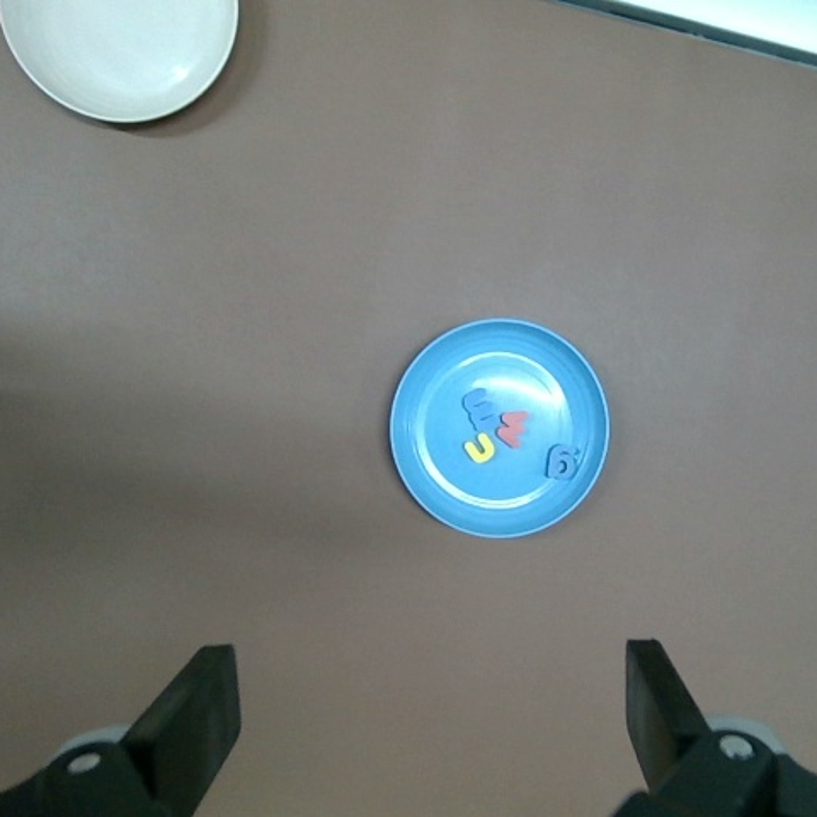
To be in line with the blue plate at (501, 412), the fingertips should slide 3.8 centimeters to the right.
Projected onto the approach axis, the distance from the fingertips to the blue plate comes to 44.7 centimeters.
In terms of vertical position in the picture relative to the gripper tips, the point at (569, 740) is further down.
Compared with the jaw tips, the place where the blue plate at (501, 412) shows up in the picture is higher.
